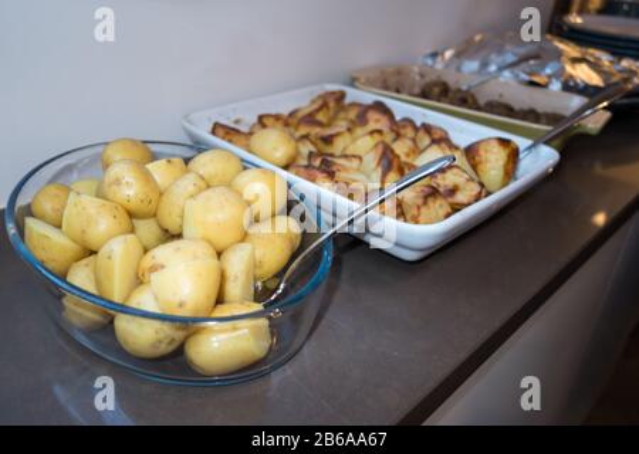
In the real world, the longest dimension of the boiled potato at pixel x=229, y=341 is about 2.3in.
Side to side, the width of the pile of boiled potatoes is about 7.0in.
The real-world width of the browned roasted potato at pixel x=493, y=161 is close to 1.9in.
A gripper closing on the boiled potato at pixel x=229, y=341 needs an opening of about 1.6in.
